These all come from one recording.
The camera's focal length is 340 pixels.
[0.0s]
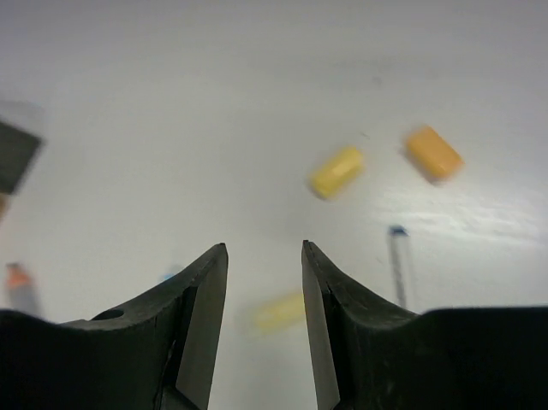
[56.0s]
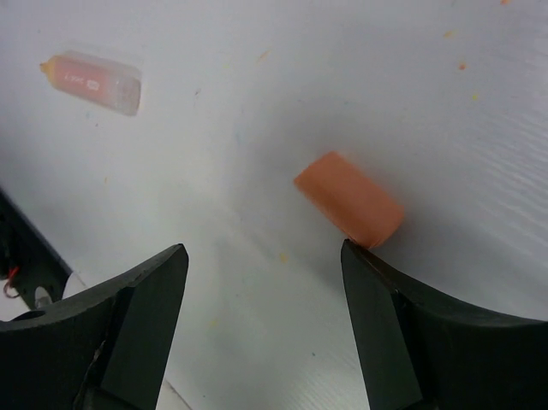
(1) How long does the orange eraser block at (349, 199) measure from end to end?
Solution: Roughly 0.044m.
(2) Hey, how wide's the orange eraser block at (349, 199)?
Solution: I'd estimate 0.025m.
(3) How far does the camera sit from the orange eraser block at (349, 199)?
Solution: Maybe 0.138m.
